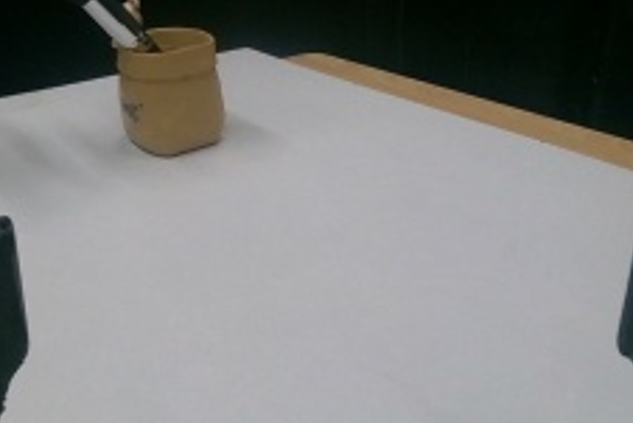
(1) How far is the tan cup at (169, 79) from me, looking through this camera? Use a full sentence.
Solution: From the lens, the tan cup at (169, 79) is about 42.0 cm away.
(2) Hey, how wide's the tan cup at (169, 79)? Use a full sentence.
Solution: From the image, the width of the tan cup at (169, 79) is estimated at 7.3 cm.
